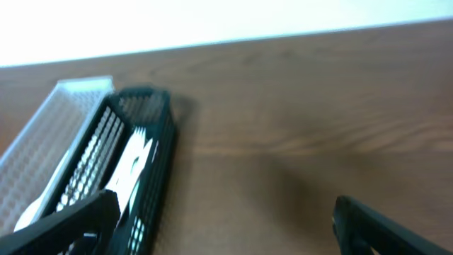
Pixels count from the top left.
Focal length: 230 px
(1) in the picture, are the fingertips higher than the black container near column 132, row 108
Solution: no
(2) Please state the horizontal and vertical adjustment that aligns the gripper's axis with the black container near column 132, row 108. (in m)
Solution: 0.171 m left / 0.074 m down
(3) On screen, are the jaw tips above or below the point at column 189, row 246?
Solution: above
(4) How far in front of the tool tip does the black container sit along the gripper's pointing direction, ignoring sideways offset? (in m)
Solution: ~0.324 m
